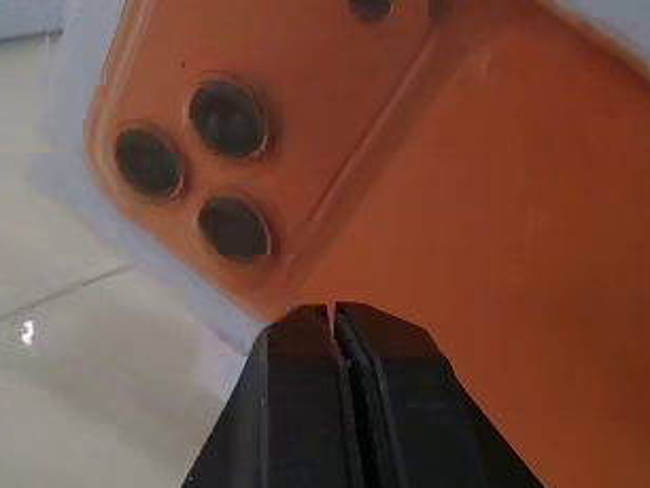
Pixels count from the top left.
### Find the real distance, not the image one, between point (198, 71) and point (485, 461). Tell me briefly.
The 3D distance between point (198, 71) and point (485, 461) comes to 7.2cm.

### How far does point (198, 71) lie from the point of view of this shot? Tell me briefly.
From the lens, point (198, 71) is about 11.8cm away.

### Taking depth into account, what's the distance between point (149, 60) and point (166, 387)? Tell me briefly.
The vector from point (149, 60) to point (166, 387) has a length of 15.1cm.

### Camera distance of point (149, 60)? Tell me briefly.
The depth of point (149, 60) is 12.0cm.

